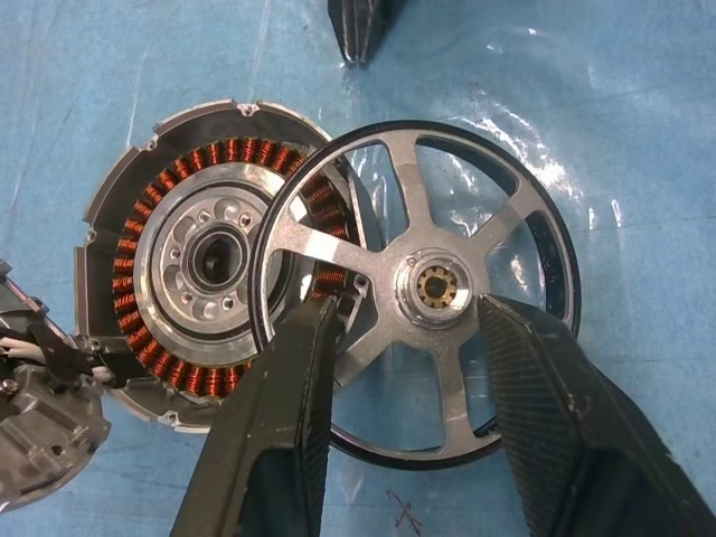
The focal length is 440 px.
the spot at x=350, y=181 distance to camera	119 millimeters.
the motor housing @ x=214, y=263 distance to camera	134 millimeters.
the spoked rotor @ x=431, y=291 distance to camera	102 millimeters.
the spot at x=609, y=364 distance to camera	116 millimeters.
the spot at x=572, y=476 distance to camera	62 millimeters.
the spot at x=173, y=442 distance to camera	154 millimeters.
